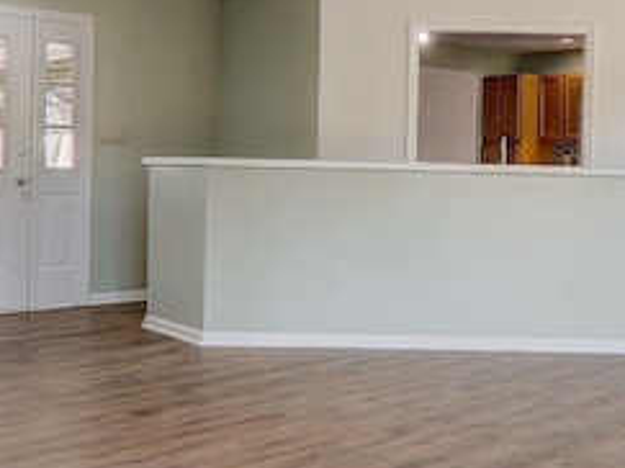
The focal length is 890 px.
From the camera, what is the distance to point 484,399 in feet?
13.4

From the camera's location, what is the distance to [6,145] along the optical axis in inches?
258

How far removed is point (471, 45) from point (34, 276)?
439 centimetres

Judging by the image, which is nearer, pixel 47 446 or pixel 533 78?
pixel 47 446

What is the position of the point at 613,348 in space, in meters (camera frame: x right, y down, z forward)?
(1.71, 0.66, 4.95)

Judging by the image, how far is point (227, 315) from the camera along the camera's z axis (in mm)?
5339

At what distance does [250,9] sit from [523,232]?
2982mm

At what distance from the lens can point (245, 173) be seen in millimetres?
5260

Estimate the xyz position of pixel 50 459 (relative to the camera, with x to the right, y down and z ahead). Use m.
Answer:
(-0.91, 0.80, 3.57)

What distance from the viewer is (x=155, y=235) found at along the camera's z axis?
585 cm

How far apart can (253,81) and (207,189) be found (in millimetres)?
1783

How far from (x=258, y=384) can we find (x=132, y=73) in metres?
3.28

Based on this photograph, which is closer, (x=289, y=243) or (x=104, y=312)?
(x=289, y=243)

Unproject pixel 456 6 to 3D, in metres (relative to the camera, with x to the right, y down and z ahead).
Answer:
(0.97, -1.55, 5.91)

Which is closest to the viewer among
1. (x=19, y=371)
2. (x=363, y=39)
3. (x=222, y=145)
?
(x=19, y=371)

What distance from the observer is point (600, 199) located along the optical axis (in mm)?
4943

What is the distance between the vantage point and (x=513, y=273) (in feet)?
16.6

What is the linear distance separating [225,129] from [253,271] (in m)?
2.18

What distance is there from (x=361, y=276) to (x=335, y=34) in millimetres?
1840

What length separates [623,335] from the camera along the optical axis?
4.96 m

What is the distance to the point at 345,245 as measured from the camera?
17.1ft

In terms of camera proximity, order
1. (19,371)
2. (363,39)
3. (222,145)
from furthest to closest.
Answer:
(222,145) → (363,39) → (19,371)

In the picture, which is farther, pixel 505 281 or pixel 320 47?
pixel 320 47
